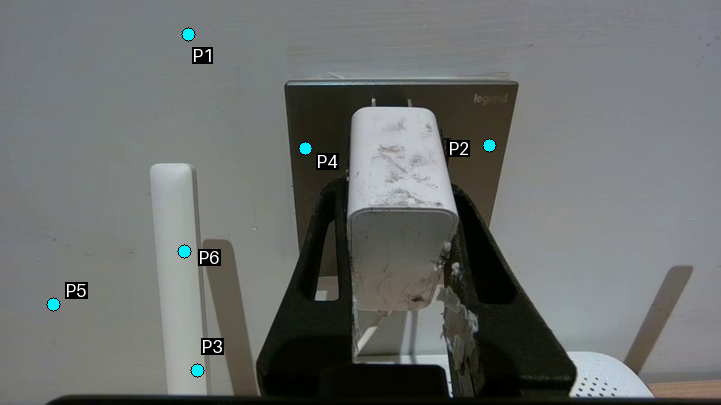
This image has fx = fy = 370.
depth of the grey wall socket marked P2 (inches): 5.6
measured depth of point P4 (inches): 5.4
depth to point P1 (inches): 4.9
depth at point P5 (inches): 7.0
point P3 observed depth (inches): 4.9
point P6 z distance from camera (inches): 4.6
